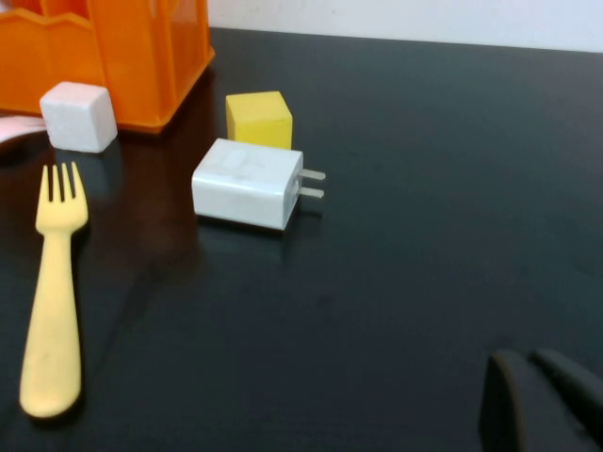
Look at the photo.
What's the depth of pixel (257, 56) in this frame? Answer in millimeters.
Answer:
513
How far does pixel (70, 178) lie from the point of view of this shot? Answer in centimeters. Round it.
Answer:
35
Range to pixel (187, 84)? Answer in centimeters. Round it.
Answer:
44
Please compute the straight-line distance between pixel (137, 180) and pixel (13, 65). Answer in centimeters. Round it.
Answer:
12
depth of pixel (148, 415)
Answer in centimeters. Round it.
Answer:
24
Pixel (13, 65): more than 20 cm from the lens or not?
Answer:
Yes.
